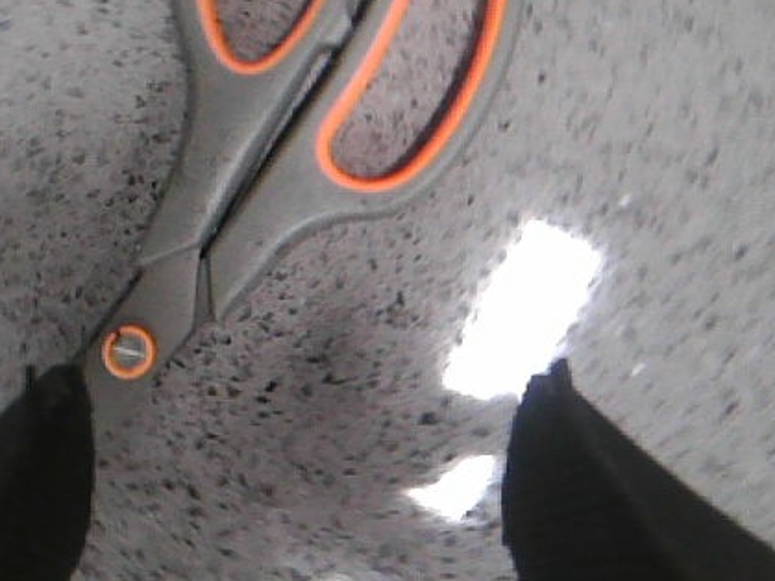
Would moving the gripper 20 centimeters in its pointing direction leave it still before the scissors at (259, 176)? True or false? False
